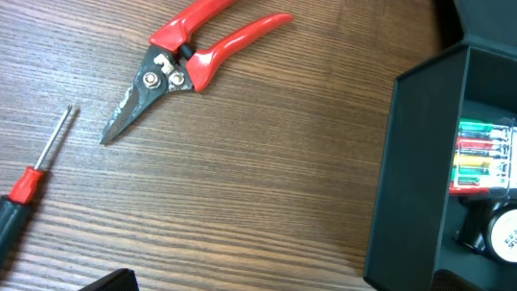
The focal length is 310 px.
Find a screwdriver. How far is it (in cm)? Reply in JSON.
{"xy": [5, 222], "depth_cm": 20.3}
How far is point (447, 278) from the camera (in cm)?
8.6
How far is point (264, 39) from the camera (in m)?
0.25
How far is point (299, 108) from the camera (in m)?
0.26
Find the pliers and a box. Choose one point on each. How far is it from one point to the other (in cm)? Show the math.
Pliers: pixel (165, 77), depth ≈ 22.6 cm
Box: pixel (514, 72), depth ≈ 22.2 cm
Difference in the image plane ≈ 25.2 cm
Depth difference = 22.6 − 22.2 = 0.4 cm
Straight-line distance = √(difference in the image plane² + depth difference²) = √(25.2² + 0.4²) = 25.2 cm
